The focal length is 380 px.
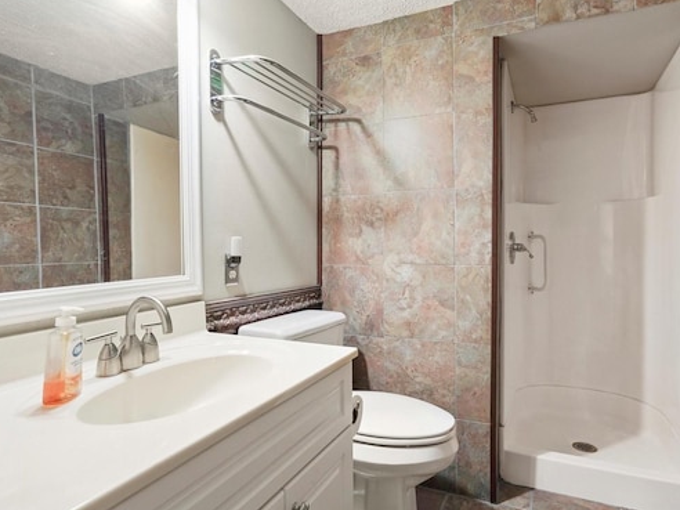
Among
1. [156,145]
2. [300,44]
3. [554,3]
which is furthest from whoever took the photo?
[300,44]

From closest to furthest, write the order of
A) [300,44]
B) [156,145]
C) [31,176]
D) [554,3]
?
1. [31,176]
2. [156,145]
3. [554,3]
4. [300,44]

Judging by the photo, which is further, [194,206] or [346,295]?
[346,295]

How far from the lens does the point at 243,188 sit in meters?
1.49

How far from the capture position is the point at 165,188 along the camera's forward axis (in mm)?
1210

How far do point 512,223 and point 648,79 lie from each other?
1039 mm

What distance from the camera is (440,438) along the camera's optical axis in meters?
1.22

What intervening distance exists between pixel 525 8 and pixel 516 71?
1.38 ft

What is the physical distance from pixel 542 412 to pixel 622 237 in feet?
3.81

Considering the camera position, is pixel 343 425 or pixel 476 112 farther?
pixel 476 112

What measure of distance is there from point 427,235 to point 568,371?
4.88 ft

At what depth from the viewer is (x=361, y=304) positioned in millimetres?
1853

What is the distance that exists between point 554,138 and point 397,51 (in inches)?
50.9

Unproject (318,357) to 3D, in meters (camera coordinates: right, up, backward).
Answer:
(-0.05, -0.26, -0.97)

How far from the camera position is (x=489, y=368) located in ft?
5.18

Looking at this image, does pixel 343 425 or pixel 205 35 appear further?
pixel 205 35

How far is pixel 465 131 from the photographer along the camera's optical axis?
1610 millimetres

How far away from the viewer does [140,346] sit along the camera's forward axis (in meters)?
0.96

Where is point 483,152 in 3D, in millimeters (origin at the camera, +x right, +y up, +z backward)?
(610, 433, -1579)

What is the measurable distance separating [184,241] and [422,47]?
51.7 inches

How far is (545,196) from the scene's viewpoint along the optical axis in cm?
240

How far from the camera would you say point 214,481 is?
0.62m

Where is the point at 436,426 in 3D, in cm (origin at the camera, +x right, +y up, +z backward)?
(33, -57, -126)
